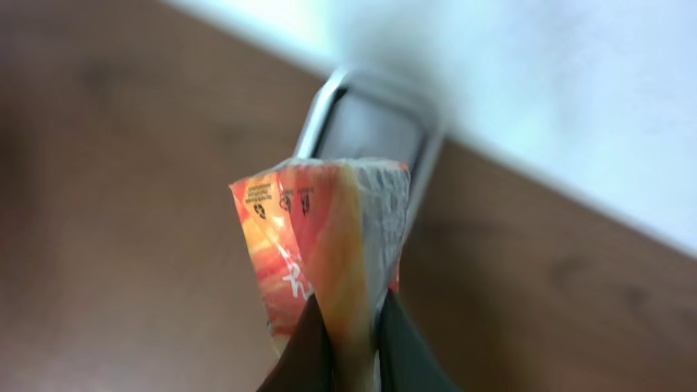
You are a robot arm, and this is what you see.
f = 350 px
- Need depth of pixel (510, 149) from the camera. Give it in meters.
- 0.344 meters
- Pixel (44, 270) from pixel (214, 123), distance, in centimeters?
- 15.3 centimeters
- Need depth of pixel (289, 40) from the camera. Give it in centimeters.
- 31.4 centimeters
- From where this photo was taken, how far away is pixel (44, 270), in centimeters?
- 23.1 centimeters
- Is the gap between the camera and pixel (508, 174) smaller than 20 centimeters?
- no
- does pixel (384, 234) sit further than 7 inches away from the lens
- no
